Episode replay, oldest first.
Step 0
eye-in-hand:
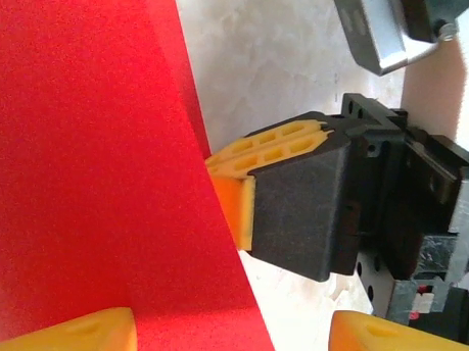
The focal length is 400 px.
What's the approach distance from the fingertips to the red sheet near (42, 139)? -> 0.009 m.
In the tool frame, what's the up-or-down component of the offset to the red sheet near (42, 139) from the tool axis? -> 0.044 m up.
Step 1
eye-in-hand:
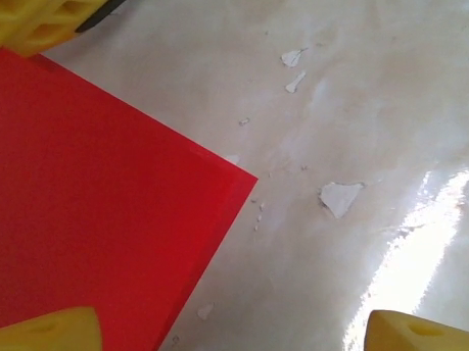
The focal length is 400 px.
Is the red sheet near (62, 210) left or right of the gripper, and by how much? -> 0.048 m left.
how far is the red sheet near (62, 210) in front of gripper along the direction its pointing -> 0.030 m.
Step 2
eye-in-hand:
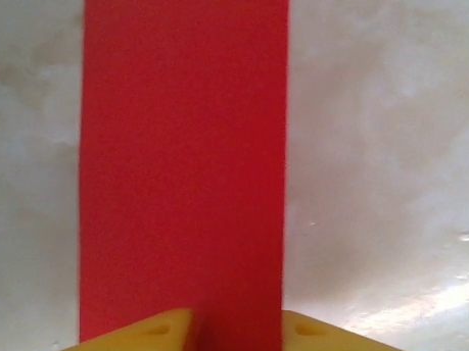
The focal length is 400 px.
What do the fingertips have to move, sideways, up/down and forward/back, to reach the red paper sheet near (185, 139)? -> 0.012 m left, 0.037 m up, 0.028 m forward.
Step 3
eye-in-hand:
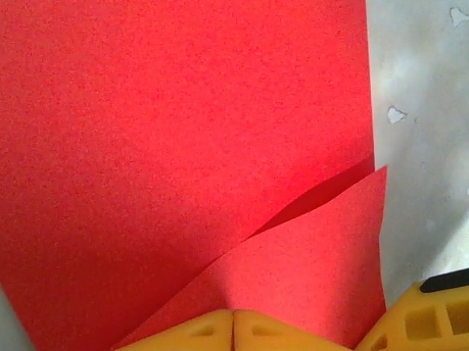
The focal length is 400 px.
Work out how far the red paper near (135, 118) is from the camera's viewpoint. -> 0.072 m.
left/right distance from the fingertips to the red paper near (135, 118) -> 0.018 m left.
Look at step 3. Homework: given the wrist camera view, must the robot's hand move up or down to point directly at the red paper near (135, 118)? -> Up.
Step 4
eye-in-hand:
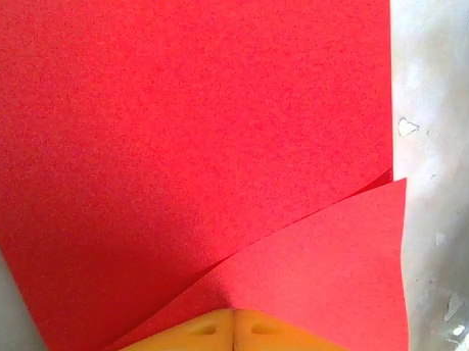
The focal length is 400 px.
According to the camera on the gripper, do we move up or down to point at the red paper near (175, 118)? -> Up.
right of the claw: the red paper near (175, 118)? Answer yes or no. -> No.
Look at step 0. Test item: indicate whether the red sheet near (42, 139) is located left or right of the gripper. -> Left.
